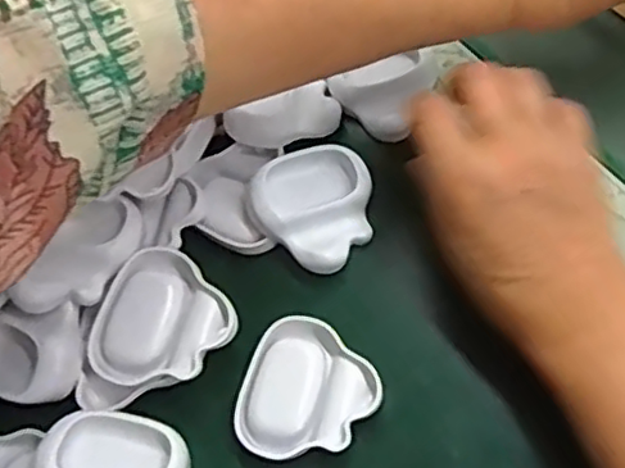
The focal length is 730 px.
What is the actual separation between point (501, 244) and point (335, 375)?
0.107 meters

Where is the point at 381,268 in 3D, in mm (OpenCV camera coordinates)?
(37, 18, 379)

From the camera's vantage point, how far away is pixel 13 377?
393mm

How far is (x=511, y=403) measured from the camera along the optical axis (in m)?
0.330

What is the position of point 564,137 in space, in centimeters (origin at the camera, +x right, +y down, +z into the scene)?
(11.0, -4.2, 30.2)

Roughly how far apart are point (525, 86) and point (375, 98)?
0.368 ft

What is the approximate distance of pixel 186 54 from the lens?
0.275m

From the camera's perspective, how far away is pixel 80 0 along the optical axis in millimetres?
249

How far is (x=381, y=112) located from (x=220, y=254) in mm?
116

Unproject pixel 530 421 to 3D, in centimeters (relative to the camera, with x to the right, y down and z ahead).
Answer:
(9.9, 8.5, 32.3)

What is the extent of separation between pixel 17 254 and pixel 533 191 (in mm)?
194

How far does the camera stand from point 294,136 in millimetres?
402

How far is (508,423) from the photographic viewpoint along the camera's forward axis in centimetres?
32.6

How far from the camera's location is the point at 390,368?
13.87 inches

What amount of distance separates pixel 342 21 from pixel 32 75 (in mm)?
117

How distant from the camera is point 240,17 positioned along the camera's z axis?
0.909ft

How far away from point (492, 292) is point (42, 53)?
187 millimetres

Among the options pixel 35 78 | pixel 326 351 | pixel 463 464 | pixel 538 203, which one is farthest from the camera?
pixel 326 351

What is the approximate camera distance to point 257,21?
28.1 centimetres

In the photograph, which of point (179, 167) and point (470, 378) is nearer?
point (470, 378)

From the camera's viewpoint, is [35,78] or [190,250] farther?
[190,250]

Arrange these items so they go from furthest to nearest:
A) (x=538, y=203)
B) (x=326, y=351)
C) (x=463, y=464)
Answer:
(x=326, y=351)
(x=463, y=464)
(x=538, y=203)
